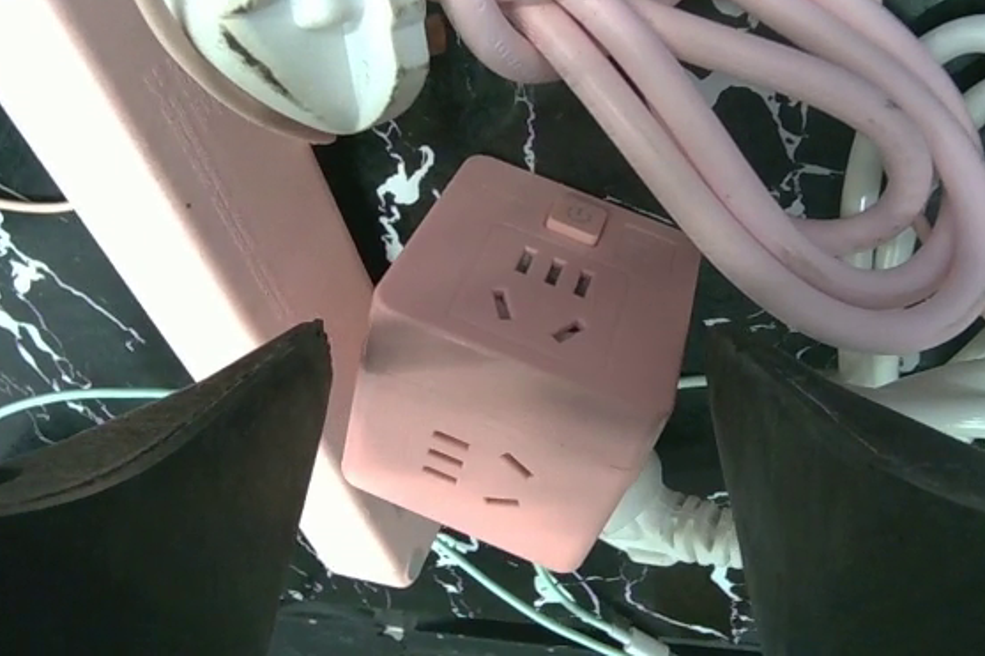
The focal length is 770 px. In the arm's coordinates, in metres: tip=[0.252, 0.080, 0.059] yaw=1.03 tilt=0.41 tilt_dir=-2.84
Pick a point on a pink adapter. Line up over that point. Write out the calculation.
Pink adapter: pixel (533, 294)
Spot straight below the gripper: (516, 337)
Offset right in the picture ≈ 0.002 m
Offset up in the picture ≈ 0.007 m
Picture right, in the arm's axes = (cos(yaw), sin(yaw)) = (cos(1.03), sin(1.03)) = (0.515, 0.857)
Picture up, in the arm's axes = (-sin(yaw), cos(yaw)) = (-0.857, 0.515)
Move = offset right * picture right + offset up * picture up = 0.002 * (0.515, 0.857) + 0.007 * (-0.857, 0.515) = (-0.005, 0.005) m
Target = tip + move = (0.252, 0.080) + (-0.005, 0.005) = (0.247, 0.085) m
Distance to move = sqrt((-0.005)^2 + 0.005^2) = 0.007 m
Lined up before moving (within 0.02 m)? 0.007 < 0.02, so yes
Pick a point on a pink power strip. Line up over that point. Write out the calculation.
Pink power strip: pixel (198, 195)
Spot straight below the gripper: (516, 337)
Offset right in the picture ≈ -0.063 m
Offset up in the picture ≈ 0.023 m
Picture right, in the arm's axes = (cos(yaw), sin(yaw)) = (cos(1.03), sin(1.03)) = (0.515, 0.857)
Picture up, in the arm's axes = (-sin(yaw), cos(yaw)) = (-0.857, 0.515)
Move = offset right * picture right + offset up * picture up = -0.063 * (0.515, 0.857) + 0.023 * (-0.857, 0.515) = (-0.052, -0.042) m
Target = tip + move = (0.252, 0.080) + (-0.052, -0.042) = (0.200, 0.038) m
Distance to move = sqrt((-0.052)^2 + (-0.042)^2) = 0.067 m
Lined up before moving (within 0.02 m)? 0.067 >= 0.02, so no
